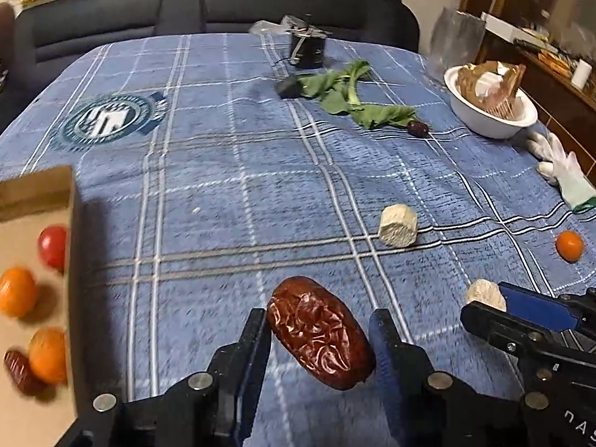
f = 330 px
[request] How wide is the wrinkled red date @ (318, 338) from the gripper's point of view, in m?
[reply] 0.025 meters.
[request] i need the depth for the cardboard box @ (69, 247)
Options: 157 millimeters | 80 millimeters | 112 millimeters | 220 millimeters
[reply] 157 millimeters
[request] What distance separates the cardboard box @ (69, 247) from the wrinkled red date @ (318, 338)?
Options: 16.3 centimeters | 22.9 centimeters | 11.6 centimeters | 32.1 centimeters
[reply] 16.3 centimeters
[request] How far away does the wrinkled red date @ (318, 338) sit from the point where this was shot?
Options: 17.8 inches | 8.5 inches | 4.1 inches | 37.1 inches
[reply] 4.1 inches
